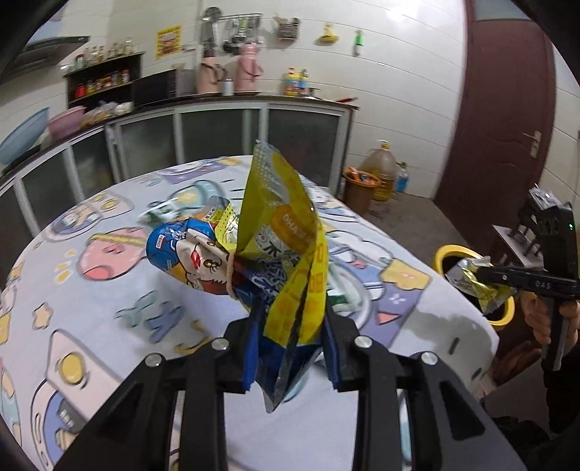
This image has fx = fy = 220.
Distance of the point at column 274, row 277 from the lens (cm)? Depth: 10.9 centimeters.
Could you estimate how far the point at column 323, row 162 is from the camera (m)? Depth: 1.336 meters.
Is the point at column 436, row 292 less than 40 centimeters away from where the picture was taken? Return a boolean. True
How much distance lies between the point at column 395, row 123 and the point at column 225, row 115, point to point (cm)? It's about 140.4 centimeters.
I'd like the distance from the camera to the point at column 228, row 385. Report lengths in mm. I'd say 61 millimeters.
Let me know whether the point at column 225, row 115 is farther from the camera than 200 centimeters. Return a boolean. False
